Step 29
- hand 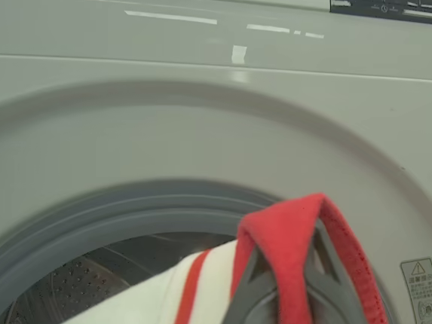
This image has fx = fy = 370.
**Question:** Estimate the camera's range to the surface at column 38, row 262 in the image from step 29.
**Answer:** 23.9 centimeters

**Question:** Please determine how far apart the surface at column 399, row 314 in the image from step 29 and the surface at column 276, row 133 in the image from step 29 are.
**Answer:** 16.3 centimeters

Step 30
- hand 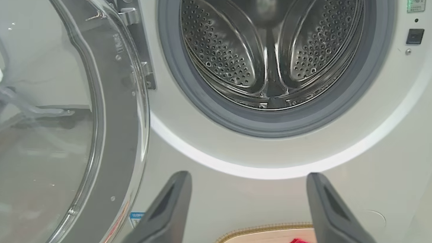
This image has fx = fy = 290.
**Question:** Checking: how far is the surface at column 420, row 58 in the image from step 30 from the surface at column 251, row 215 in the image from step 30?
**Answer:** 39.4 centimeters

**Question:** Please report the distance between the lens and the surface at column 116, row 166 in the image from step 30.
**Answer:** 32.6 centimeters

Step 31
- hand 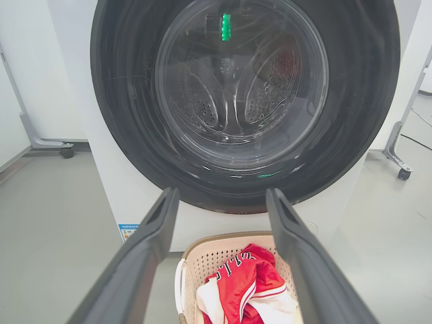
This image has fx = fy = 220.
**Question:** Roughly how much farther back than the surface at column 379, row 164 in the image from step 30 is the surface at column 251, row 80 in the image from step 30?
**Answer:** 34.4 centimeters

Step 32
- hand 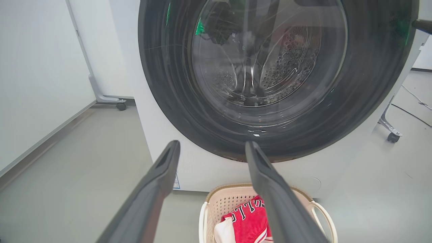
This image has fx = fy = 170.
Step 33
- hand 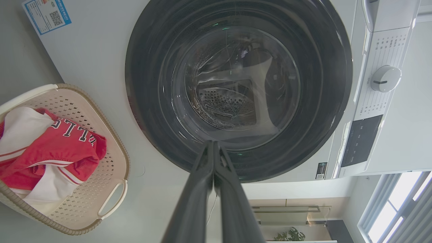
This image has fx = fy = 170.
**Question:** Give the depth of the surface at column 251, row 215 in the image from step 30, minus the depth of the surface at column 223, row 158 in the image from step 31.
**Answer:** 7.7 centimeters

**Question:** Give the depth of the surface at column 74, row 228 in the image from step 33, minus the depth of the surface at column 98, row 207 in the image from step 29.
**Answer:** 7.5 centimeters

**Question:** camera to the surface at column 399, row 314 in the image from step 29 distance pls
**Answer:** 24.8 centimeters

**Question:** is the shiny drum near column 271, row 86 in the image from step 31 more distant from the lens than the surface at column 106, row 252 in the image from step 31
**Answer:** no

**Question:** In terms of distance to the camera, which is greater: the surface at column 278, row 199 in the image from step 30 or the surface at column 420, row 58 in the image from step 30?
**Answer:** the surface at column 278, row 199 in the image from step 30

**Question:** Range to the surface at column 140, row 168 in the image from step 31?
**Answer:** 43.3 centimeters

